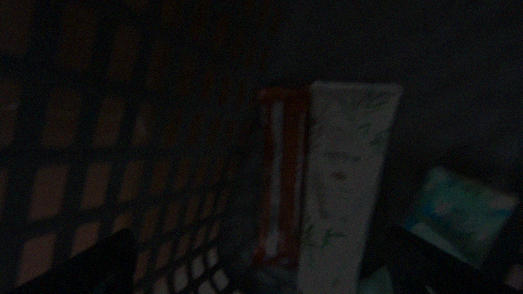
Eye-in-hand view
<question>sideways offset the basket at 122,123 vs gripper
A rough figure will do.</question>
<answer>From here, 3 in to the left.</answer>
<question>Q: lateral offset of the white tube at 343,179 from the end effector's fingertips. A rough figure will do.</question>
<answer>Probably 3 in to the right.</answer>
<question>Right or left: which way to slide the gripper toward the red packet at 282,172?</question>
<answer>Right.</answer>
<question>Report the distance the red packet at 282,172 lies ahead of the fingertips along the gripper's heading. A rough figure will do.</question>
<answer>Roughly 6 in ahead of the tips.</answer>
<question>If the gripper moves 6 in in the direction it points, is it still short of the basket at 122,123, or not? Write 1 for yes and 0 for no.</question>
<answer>0</answer>
